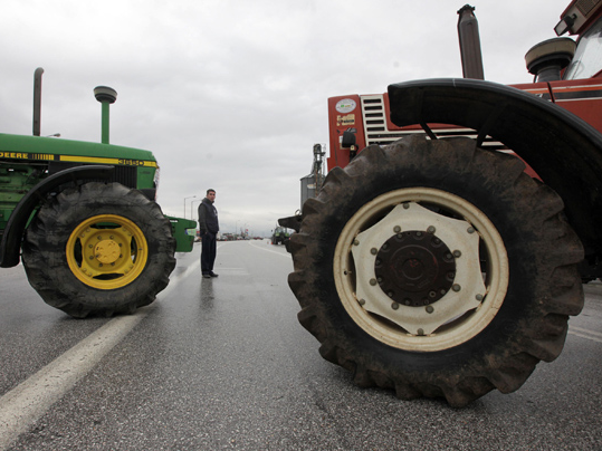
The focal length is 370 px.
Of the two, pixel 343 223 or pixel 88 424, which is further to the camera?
pixel 343 223

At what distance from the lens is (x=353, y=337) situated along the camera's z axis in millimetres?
1828

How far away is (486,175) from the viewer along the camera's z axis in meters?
1.78

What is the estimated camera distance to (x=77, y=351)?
7.76 ft

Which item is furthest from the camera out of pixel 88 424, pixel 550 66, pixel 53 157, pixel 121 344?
pixel 53 157

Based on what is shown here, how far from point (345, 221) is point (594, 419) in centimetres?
138

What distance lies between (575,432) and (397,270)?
0.93m

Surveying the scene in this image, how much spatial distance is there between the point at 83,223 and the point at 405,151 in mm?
3145

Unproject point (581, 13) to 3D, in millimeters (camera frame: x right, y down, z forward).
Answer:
(2264, -1717, 3143)

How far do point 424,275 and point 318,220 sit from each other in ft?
1.90

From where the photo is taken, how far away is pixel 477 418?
5.41ft

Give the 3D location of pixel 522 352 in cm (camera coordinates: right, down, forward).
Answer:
(96, 55, 167)

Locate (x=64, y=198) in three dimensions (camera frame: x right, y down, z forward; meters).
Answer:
(-2.30, -0.27, 3.45)

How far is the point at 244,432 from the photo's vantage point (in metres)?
1.44

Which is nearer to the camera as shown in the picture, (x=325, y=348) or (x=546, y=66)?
(x=325, y=348)

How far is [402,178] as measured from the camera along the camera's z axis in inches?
73.0

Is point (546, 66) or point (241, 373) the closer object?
point (241, 373)

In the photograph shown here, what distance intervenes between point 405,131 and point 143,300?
9.43 feet

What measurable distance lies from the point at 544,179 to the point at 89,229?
3.84 meters

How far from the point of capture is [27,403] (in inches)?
63.0

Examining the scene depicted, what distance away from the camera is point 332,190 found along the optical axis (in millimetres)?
1890

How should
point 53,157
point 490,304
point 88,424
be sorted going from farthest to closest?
point 53,157 > point 490,304 > point 88,424

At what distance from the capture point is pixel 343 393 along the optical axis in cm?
183
